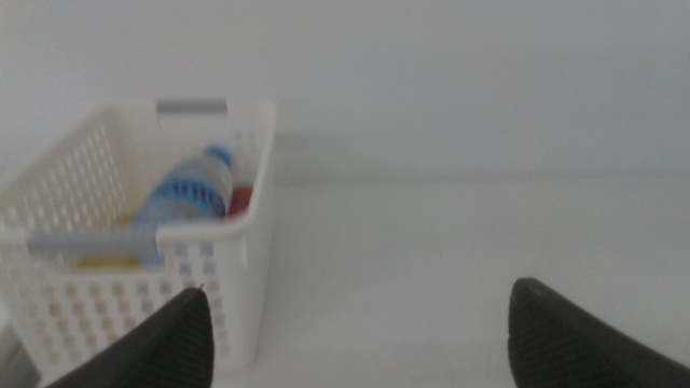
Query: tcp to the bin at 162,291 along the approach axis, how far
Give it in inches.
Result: Approx. 6.9 in.
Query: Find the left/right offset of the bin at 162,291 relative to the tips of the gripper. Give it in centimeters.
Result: 12.4 cm to the left, roughly.
